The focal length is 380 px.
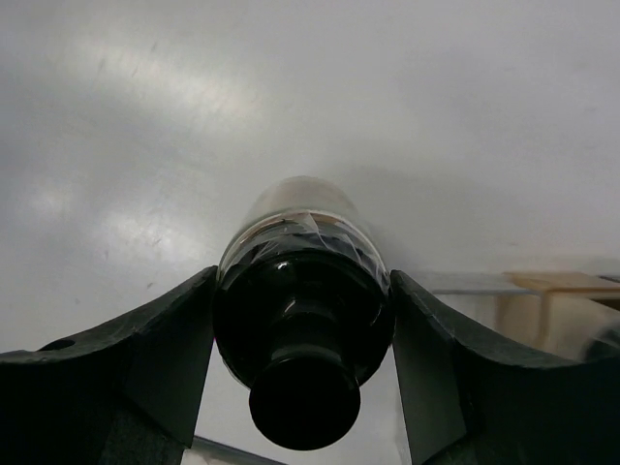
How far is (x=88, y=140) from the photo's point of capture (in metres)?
0.263

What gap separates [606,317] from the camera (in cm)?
24.5

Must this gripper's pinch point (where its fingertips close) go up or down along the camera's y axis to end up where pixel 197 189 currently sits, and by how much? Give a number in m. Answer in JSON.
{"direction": "up", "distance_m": 0.048}

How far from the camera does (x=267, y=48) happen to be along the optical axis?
0.263 m

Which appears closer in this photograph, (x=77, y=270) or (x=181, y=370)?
(x=181, y=370)

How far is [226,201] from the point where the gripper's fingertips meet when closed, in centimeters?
14.8

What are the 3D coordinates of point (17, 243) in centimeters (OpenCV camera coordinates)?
(-21.6, 0.9, 27.1)

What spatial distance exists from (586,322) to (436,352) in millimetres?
223

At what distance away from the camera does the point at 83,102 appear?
0.258 meters

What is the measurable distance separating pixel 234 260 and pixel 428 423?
0.073m

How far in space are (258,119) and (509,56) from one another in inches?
7.48

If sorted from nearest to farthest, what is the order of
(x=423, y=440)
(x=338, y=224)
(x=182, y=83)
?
(x=423, y=440), (x=338, y=224), (x=182, y=83)

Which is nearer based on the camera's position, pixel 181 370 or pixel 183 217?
pixel 181 370

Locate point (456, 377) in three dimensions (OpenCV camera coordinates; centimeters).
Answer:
(2.7, 2.8, 7.3)

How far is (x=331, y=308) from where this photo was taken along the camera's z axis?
4.47 inches

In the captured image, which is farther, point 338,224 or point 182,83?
point 182,83

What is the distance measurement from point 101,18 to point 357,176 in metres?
0.204

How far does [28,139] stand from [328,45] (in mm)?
218

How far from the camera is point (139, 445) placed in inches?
3.25

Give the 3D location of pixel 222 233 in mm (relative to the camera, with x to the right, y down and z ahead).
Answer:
(-71, 3, 282)

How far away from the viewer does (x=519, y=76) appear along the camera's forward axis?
11.07 inches

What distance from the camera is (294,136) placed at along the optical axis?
275mm

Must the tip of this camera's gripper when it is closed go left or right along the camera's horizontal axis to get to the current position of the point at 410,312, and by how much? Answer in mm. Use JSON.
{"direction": "right", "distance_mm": 32}

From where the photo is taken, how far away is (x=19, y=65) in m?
0.251

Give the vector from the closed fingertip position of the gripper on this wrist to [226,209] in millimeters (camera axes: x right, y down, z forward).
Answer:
(-62, -34, 130)

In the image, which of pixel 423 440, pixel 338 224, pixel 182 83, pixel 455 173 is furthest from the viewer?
pixel 455 173

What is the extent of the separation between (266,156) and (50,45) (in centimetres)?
15.9
